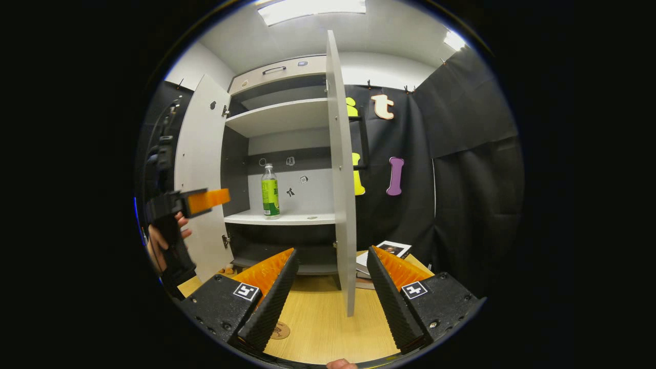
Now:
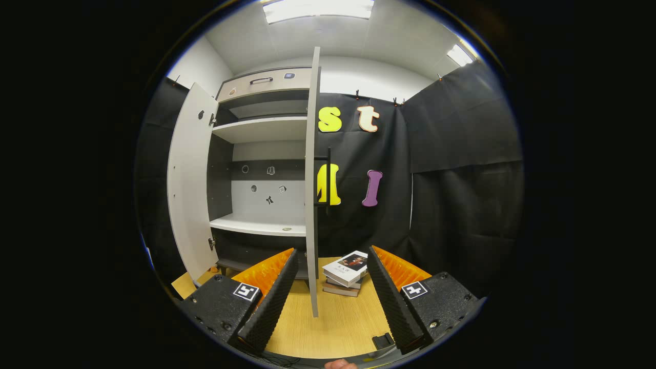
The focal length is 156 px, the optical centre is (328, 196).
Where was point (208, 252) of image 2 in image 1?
[222, 251]
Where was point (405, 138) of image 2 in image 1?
[420, 124]
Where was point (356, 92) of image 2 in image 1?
[368, 82]
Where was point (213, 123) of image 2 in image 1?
[226, 114]
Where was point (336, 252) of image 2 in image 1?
[366, 243]
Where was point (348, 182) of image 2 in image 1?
[371, 170]
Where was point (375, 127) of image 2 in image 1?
[391, 114]
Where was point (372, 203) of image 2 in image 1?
[396, 191]
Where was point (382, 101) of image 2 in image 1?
[394, 89]
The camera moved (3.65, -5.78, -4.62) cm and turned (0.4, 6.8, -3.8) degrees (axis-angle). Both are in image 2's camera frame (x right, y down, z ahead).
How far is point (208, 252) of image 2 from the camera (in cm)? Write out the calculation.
Same point in image 1: (222, 251)
Lens distortion: too large to triangulate
Depth ≈ 45.8 cm
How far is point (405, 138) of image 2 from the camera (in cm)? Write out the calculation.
Same point in image 1: (420, 124)
Lens distortion: too large to triangulate
Depth ≈ 107.0 cm
